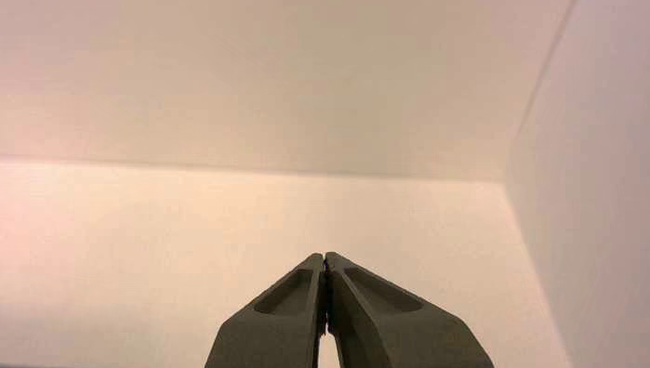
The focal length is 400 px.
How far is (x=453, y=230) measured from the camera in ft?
1.90

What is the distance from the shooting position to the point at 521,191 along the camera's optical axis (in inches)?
23.10

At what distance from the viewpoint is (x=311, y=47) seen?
514 millimetres

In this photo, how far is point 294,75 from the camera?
1.774 ft

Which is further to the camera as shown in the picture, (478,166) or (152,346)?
(478,166)

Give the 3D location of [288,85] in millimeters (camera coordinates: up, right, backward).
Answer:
(135, -51, -551)

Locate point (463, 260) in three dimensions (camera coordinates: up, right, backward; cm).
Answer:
(-10.4, 18.6, -54.1)

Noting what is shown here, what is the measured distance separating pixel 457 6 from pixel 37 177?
685 millimetres

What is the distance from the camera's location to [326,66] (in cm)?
53.1

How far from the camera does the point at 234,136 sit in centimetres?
60.9

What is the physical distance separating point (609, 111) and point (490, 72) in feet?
0.50

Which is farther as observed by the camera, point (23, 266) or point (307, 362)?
point (23, 266)

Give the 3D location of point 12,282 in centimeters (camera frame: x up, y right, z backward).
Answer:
(-13.0, -41.1, -48.4)

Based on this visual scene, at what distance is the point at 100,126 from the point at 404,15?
475mm

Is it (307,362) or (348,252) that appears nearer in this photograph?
(307,362)

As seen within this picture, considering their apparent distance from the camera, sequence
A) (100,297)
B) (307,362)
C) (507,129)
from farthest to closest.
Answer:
(507,129) → (100,297) → (307,362)

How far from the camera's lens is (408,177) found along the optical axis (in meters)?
0.66

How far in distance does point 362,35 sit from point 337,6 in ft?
0.16

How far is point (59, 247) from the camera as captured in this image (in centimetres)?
52.9

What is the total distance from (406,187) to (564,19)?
0.966ft

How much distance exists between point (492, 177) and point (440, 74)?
21.1 cm

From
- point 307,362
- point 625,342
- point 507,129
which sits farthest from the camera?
point 507,129

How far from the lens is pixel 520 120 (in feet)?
1.92
